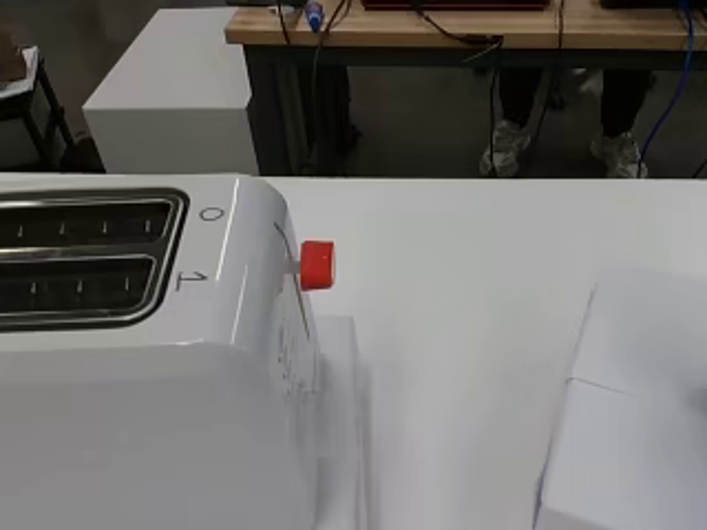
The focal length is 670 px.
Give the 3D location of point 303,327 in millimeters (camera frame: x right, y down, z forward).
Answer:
(-34, 41, 433)

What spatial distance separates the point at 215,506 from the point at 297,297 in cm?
12.8

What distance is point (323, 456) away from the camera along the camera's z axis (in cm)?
45.2

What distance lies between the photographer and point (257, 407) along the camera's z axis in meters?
0.332

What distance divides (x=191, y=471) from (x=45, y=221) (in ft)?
0.532

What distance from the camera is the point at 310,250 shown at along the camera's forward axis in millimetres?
404

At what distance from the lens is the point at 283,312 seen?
37.3 centimetres

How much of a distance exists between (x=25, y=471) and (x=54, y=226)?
5.20 inches

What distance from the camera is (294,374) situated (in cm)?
38.7

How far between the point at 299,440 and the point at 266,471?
28 millimetres

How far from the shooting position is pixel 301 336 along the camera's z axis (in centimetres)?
42.5

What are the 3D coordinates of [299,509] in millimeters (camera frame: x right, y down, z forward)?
(-33, 140, 387)

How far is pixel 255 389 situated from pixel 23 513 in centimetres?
16.0

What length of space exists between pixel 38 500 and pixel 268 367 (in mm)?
154

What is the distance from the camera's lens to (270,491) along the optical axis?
373mm

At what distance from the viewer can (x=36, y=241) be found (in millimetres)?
372

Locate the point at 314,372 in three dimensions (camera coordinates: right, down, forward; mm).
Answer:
(-29, 74, 463)

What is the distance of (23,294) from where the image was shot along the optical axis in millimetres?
348
